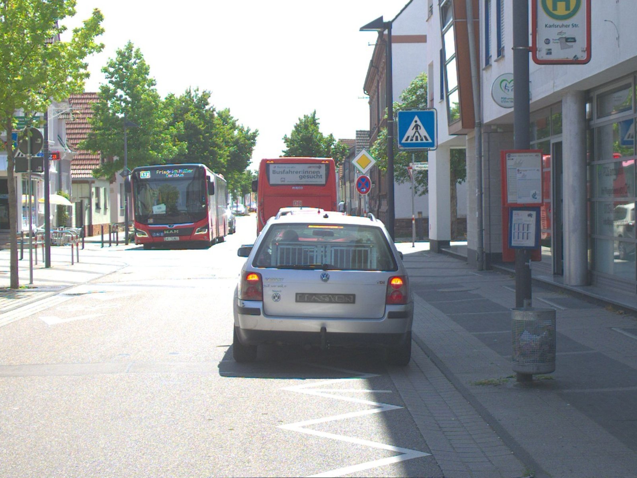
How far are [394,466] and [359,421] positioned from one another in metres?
1.67

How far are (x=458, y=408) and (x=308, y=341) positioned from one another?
2217 mm

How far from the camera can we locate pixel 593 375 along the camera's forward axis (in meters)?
12.1

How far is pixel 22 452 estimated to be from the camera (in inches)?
329

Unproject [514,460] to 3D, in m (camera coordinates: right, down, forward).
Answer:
(1.18, 1.33, 8.26)

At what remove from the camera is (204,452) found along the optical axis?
835 cm

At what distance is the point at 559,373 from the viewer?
11.1 metres

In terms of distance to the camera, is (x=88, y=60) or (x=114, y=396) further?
(x=88, y=60)

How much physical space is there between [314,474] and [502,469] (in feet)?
3.88

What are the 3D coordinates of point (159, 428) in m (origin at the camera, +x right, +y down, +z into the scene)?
(-1.08, 1.28, 9.26)

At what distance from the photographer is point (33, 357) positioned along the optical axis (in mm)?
14010

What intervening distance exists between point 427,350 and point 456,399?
3743 millimetres

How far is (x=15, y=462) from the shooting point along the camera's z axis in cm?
813

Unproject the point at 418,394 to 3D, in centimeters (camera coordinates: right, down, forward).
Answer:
(82, 128, 1124)

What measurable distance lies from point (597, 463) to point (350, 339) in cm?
438

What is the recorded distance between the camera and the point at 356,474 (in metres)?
7.75

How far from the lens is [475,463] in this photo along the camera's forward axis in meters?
8.23

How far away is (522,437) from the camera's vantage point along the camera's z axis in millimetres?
8958

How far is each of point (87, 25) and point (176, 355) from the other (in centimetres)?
1522

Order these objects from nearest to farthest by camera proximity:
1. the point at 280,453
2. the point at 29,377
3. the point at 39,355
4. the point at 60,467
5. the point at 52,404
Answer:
the point at 60,467, the point at 280,453, the point at 52,404, the point at 29,377, the point at 39,355

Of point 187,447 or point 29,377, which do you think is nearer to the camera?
point 187,447

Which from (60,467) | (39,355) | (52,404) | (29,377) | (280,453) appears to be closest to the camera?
(60,467)

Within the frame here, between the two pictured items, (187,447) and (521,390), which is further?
(521,390)
